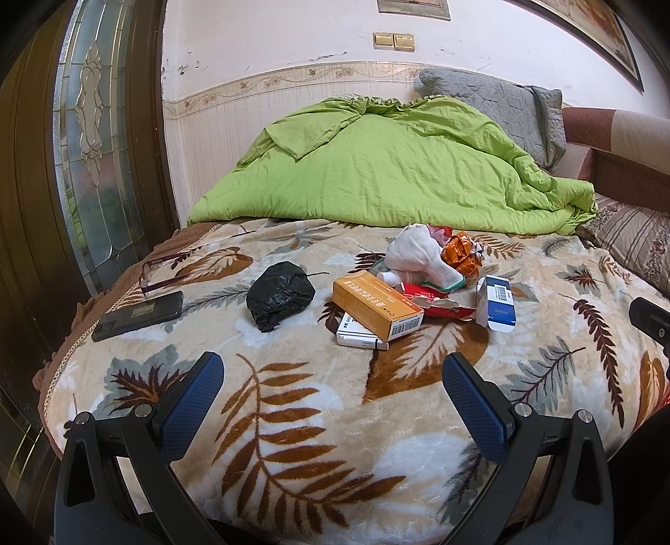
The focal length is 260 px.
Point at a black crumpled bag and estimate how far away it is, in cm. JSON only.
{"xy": [278, 293], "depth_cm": 27.2}
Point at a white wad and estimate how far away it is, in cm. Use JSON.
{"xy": [413, 253], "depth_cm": 28.7}
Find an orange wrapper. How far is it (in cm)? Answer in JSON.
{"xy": [460, 253], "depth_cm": 31.1}
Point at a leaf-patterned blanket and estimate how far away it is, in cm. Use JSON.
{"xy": [292, 419], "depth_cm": 17.7}
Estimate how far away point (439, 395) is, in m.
0.186
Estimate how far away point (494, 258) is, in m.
0.426
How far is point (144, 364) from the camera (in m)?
0.216
